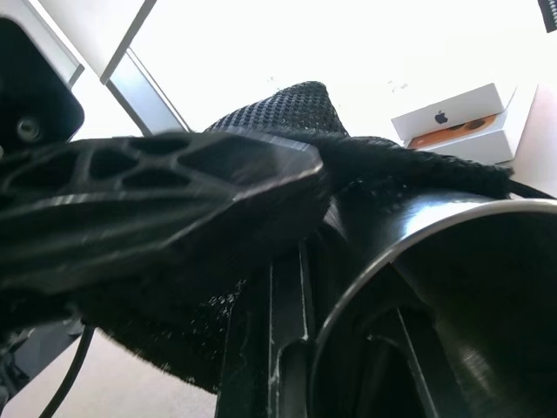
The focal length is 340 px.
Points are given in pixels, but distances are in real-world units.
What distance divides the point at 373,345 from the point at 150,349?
0.177 feet

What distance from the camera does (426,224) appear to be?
0.058m

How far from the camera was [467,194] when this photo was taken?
0.203 ft

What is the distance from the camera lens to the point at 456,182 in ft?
0.226

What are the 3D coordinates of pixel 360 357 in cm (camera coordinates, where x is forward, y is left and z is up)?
(6.0, -1.5, -2.6)

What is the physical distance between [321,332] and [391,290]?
15mm

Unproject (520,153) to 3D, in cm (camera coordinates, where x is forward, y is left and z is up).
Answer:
(26.5, -19.1, 4.3)

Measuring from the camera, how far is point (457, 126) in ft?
0.993

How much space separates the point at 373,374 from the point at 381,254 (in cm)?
2.1

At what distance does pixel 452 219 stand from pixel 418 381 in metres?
0.027

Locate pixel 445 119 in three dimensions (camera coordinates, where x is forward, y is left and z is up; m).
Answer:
(0.307, -0.153, 0.080)

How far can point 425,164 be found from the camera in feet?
0.224

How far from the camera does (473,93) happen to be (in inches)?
10.92

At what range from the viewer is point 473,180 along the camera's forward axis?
0.225 ft

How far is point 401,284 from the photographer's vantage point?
0.061 metres

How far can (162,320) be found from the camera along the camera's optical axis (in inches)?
3.22
